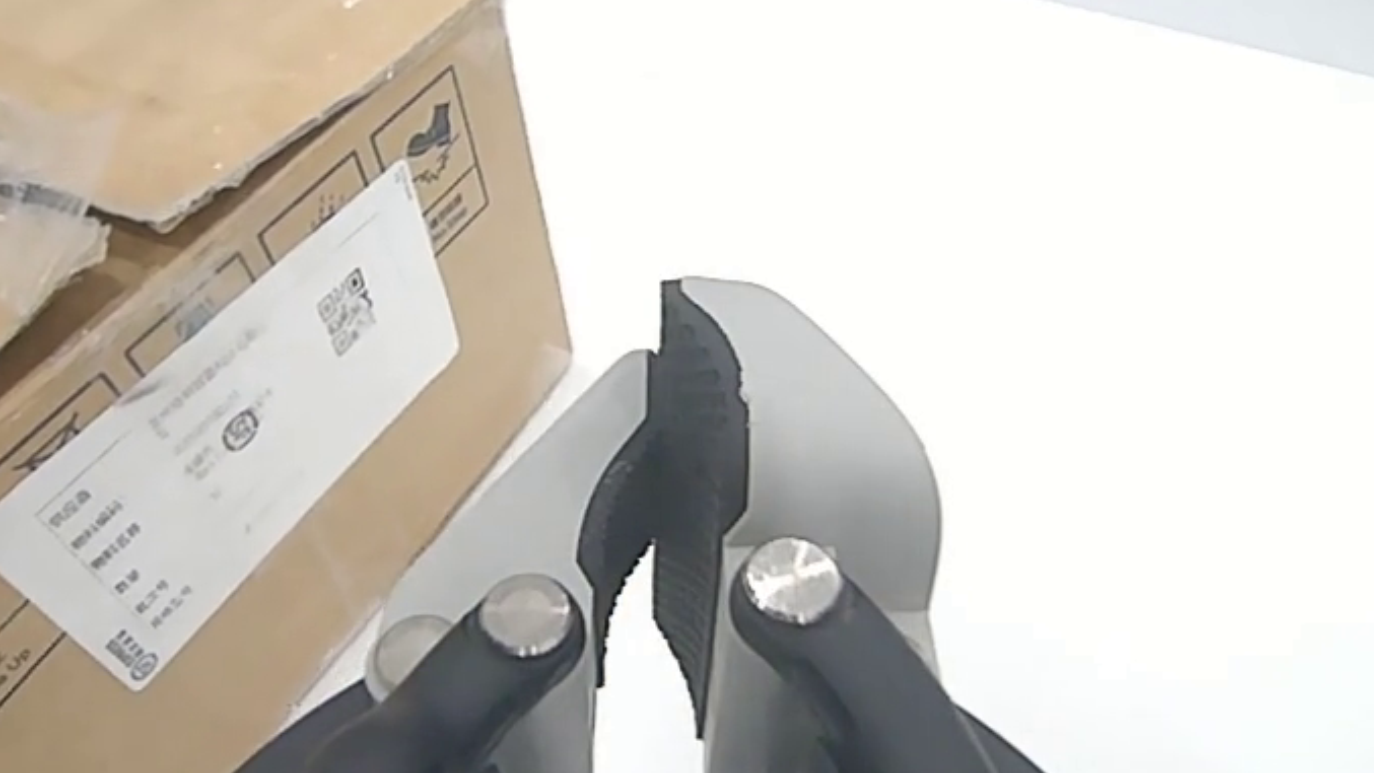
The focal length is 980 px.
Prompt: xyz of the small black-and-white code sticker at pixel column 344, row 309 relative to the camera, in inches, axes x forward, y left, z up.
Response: (10.0, 3.4, 0.6)

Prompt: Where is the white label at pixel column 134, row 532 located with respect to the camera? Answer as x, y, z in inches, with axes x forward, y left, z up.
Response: (8.6, 4.8, -1.5)

